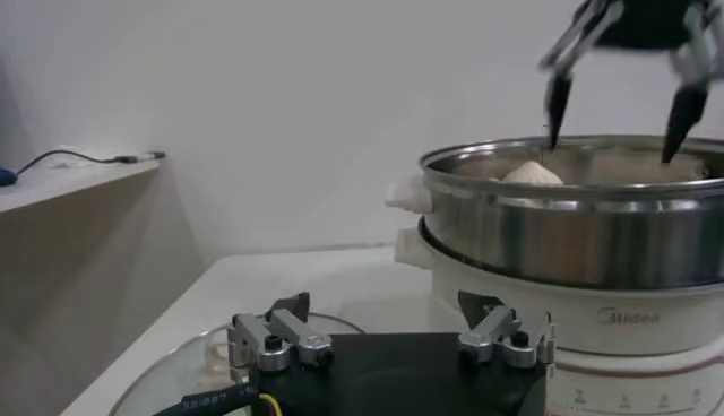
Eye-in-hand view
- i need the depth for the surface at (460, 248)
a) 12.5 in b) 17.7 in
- a
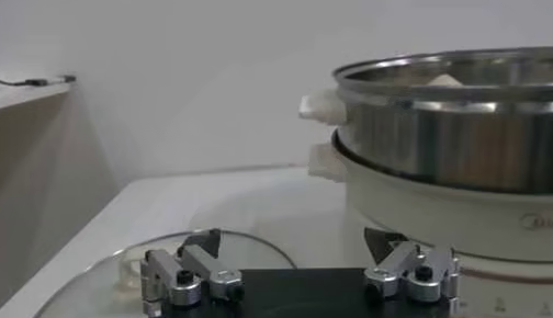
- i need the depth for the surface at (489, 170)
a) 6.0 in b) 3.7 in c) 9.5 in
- c
